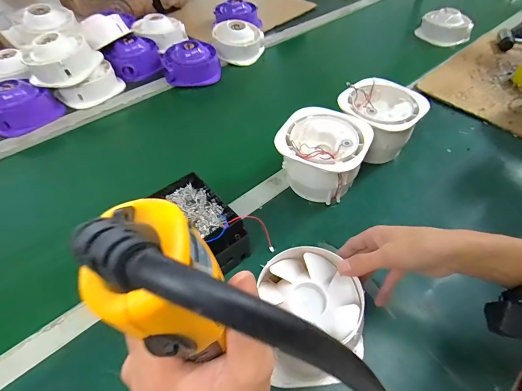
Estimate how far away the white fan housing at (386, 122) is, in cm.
57.2
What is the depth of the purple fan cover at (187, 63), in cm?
78.4
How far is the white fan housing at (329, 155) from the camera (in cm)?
52.3
